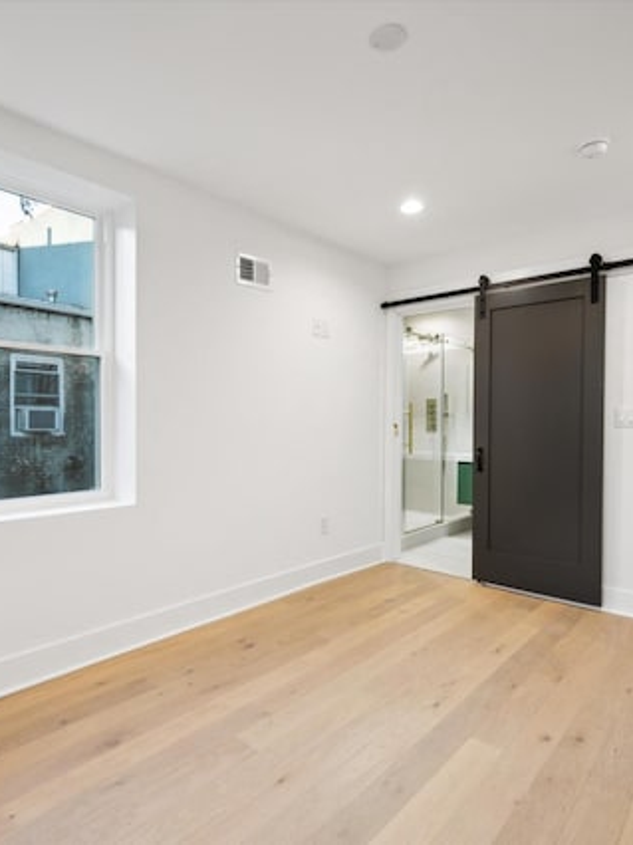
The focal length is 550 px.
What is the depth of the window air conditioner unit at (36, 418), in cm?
272.1
